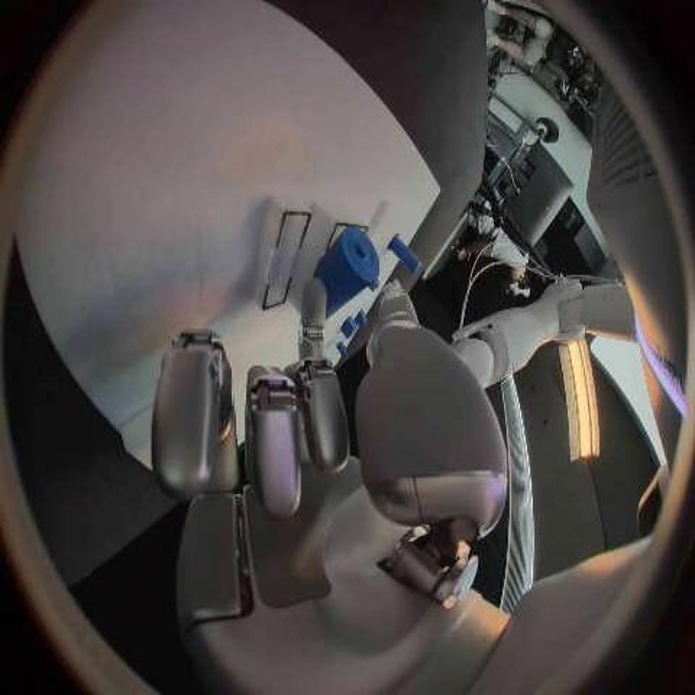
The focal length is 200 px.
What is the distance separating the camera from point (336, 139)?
85 mm

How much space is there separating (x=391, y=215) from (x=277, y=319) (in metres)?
0.146

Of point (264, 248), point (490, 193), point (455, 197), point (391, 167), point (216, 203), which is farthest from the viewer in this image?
point (490, 193)

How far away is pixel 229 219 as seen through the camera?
0.074 metres

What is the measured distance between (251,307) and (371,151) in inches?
4.78

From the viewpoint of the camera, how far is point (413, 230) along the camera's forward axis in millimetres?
270

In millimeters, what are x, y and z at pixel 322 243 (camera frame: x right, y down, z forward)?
(-13, -51, 114)

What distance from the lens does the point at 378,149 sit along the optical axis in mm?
111

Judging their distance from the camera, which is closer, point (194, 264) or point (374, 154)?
point (194, 264)

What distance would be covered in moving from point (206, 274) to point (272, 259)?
3.7cm

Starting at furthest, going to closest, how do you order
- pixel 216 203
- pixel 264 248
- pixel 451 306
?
pixel 451 306, pixel 264 248, pixel 216 203

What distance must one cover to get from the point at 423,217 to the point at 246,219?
281 millimetres

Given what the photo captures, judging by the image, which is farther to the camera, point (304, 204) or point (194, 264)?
point (304, 204)

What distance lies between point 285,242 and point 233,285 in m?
0.038

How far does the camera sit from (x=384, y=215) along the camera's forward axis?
176mm

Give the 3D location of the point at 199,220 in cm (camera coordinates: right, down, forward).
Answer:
(-6.1, -4.3, 6.3)

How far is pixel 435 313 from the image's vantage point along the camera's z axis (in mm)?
2242

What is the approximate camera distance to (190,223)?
0.198 ft

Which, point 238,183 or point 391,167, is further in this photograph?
point 391,167

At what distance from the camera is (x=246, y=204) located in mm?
76

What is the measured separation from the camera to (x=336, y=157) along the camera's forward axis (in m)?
0.094

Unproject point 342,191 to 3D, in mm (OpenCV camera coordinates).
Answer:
(0, -85, 117)

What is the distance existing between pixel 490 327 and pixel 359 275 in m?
0.368
